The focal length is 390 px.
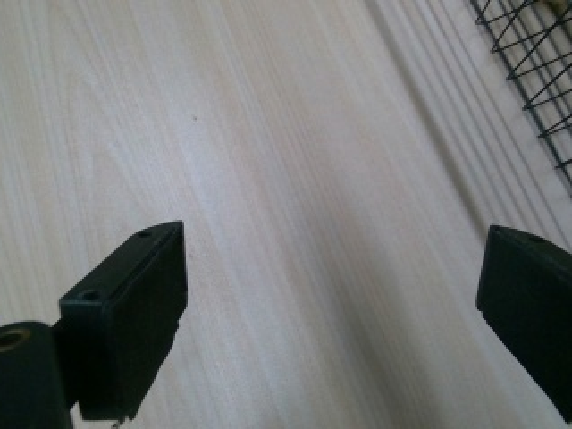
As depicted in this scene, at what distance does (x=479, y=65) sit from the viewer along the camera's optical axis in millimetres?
158

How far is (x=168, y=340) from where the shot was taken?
0.284 ft

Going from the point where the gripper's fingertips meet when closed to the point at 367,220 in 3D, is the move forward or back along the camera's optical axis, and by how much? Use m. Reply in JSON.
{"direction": "forward", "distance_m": 0.045}

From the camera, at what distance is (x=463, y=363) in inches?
5.67

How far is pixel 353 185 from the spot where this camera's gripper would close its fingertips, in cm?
5.4

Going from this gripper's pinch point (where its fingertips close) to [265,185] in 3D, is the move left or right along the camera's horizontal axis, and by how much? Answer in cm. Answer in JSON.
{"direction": "left", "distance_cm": 2.0}

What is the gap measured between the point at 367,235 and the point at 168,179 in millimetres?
89

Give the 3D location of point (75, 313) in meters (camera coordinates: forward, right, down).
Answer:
(0.063, -0.034, 0.016)

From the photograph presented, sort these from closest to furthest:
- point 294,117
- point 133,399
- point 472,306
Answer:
1. point 133,399
2. point 472,306
3. point 294,117

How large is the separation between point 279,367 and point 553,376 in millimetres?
103

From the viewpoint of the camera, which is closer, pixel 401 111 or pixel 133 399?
pixel 133 399

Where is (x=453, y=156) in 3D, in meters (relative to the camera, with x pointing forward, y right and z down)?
(0.155, 0.067, -0.023)

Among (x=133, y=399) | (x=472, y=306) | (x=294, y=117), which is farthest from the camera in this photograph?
(x=294, y=117)

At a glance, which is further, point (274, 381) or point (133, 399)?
point (274, 381)

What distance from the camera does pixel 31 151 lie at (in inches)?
7.33

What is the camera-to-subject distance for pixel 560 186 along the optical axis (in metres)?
0.147

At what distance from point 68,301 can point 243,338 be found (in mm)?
103

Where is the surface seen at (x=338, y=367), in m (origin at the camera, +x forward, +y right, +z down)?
(0.151, 0.021, 0.060)

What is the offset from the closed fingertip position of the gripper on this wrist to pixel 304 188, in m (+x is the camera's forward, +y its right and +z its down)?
(0.051, -0.003, -0.017)

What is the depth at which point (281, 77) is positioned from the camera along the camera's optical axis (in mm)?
171

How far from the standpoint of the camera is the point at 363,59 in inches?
6.54

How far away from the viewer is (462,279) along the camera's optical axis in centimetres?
14.8

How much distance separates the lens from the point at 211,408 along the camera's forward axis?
15.7cm

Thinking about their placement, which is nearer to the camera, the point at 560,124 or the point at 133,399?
the point at 133,399

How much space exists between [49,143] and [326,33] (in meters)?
0.139

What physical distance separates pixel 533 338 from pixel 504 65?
125 millimetres
